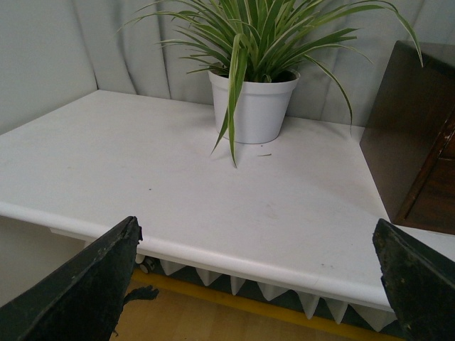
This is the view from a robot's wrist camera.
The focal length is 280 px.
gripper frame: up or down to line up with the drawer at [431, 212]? Move the gripper down.
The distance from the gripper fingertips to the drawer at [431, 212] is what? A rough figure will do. Estimated at 0.38 m.
